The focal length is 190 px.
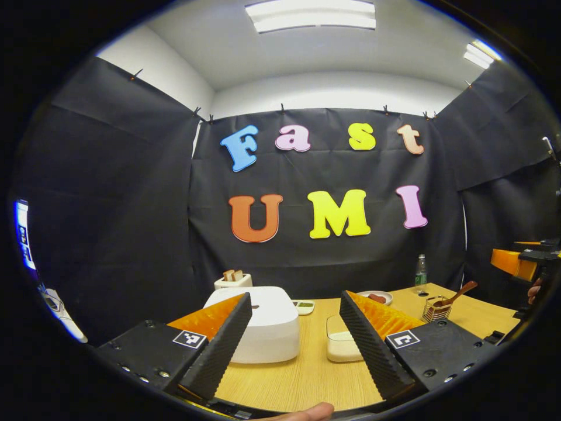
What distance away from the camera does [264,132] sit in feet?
3.545

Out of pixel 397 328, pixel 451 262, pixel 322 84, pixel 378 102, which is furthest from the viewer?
pixel 322 84

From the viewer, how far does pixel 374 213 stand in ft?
2.991

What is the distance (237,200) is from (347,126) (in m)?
0.849

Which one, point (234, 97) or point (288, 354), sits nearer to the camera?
point (288, 354)

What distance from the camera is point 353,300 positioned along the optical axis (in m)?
0.118

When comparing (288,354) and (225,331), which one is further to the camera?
(288,354)

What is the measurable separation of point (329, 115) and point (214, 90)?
165.6 cm

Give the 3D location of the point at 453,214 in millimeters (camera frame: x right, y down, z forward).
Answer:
(964, 22, 716)

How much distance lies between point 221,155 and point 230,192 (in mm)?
293

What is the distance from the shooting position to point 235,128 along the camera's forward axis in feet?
3.645

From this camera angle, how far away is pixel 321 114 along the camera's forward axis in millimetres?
1048

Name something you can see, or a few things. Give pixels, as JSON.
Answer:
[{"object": "light wooden table", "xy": [303, 379]}, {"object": "wire-mesh chopstick holder", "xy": [437, 310]}, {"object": "brown wooden spoon", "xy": [462, 290]}]

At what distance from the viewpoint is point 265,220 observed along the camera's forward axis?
0.987m

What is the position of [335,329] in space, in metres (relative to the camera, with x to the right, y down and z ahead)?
(0.160, 0.429, 0.459)

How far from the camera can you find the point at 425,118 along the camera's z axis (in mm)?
884

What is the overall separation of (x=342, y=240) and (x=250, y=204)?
0.538m

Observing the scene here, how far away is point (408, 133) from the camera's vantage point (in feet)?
2.982
